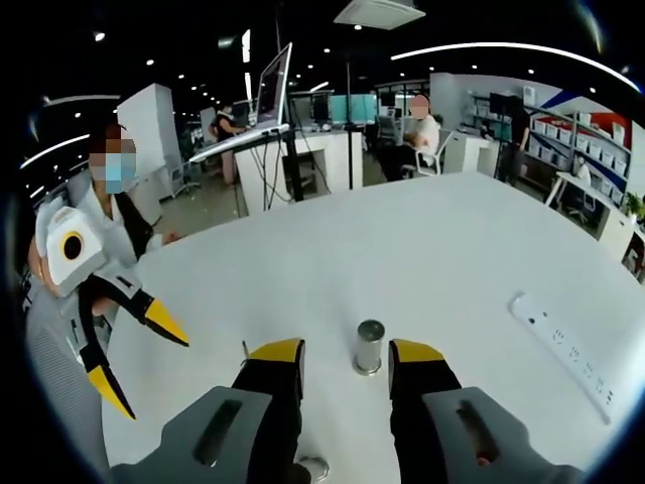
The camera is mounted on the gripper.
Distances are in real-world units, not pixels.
Q1. Distance, the point at [364, 424] to the point at [156, 285]?
A1. Estimated: 1.2 feet.

Q2. From the camera, how far is the point at [403, 90]?
A2. 13.3 feet.

Q3. If I'm looking through this camera, how far away is the point at [506, 160]?
A3. I'd say 8.5 feet.

Q4. Which of these is closer to the viewer: the point at [156, 285] or the point at [364, 424]?
A4. The point at [364, 424].

Q5. Need the farther of the point at [336, 119] and the point at [175, 385] from the camera.
A5. The point at [336, 119].

Q6. What's the distance between the point at [403, 90] and the point at [175, 385]?
A6. They're about 19.4 feet apart.

Q7. Tell me the distance between the camera and the point at [417, 167].
A7. Around 6.8 feet.

